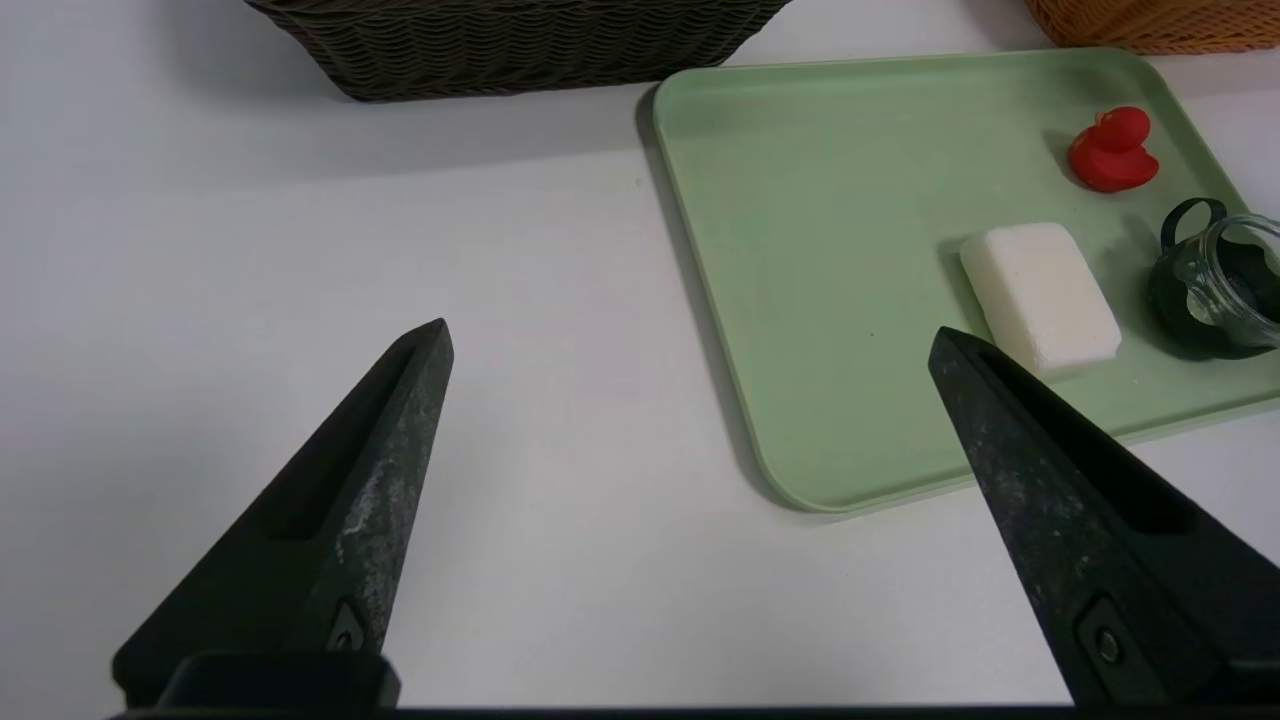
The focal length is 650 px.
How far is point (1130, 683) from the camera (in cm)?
7.1
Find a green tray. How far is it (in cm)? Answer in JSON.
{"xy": [830, 251], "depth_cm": 36.2}
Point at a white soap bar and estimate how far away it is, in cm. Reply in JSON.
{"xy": [1041, 295], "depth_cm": 34.0}
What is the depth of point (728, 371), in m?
0.33
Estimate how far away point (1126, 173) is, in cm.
39.7
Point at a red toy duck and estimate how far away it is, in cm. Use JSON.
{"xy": [1112, 150], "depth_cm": 39.7}
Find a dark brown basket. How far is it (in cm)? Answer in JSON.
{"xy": [500, 40], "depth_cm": 31.6}
